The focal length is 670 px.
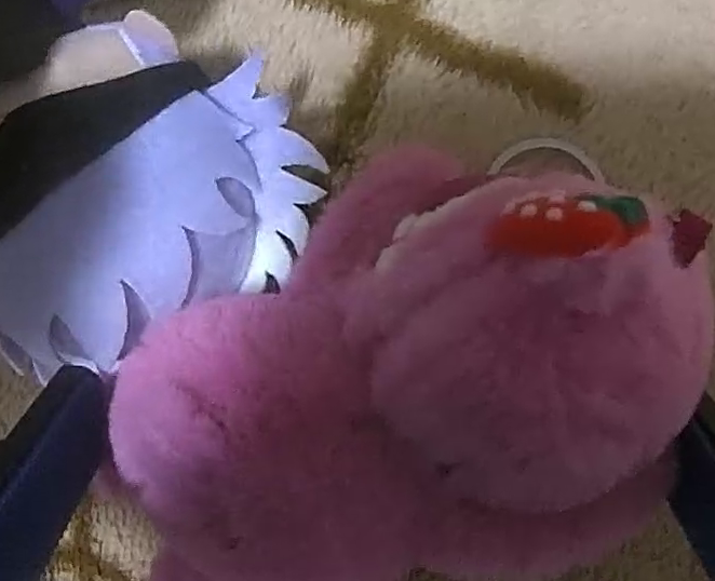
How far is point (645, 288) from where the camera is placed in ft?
0.234

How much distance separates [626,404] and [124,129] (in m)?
0.084

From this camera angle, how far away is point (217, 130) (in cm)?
10.9

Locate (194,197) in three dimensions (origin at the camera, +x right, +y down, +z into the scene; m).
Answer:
(-0.027, -0.015, 0.107)

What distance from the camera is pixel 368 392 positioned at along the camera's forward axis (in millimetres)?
85

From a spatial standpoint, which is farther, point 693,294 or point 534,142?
point 534,142

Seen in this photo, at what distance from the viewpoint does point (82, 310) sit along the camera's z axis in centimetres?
10.6

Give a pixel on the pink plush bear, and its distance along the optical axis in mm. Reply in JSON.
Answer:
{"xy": [420, 388], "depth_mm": 80}

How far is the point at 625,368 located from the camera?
0.240 ft

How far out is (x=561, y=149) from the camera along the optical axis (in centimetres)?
11.8

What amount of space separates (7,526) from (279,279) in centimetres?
6.3

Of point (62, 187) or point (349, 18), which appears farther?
point (349, 18)

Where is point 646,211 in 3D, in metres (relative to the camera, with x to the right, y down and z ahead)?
(0.034, -0.009, 0.074)

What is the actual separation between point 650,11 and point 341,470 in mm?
103

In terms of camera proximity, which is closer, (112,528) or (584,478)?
(584,478)

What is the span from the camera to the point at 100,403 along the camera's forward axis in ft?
0.347

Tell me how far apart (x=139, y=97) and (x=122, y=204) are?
0.018 meters

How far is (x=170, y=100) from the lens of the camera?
10.4 centimetres
